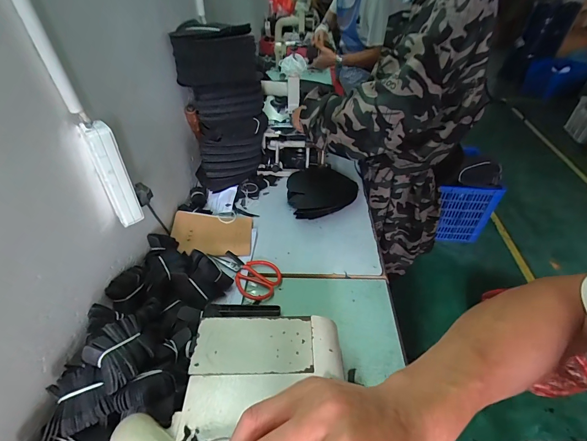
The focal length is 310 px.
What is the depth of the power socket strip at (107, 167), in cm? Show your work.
Endpoints: (92, 122), (134, 224)
Physical span ≈ 17.9 cm
Span in the image = √((134 − 92)² + (224 − 122)²) = 110 px
Depth = focal length × physical span / span in the image = 310 × 17.9 / 110 = 50.4 cm
